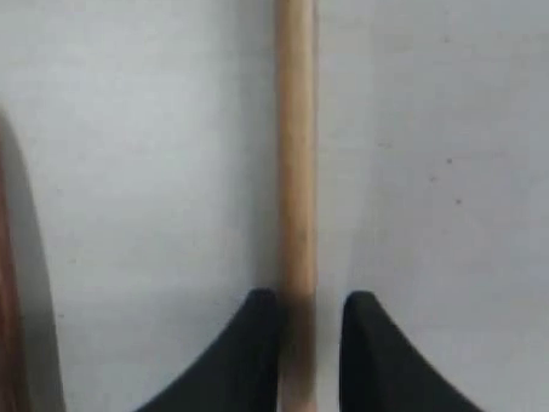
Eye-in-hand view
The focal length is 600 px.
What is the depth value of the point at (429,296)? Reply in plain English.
13.0 cm from the camera.

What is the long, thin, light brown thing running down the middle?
A wooden stick

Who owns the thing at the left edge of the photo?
Can't tell from the photo

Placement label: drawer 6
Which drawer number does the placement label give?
The label gives drawer 6.

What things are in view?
A wooden stick, black gripper fingers, a reddish-brown object and a pale surface

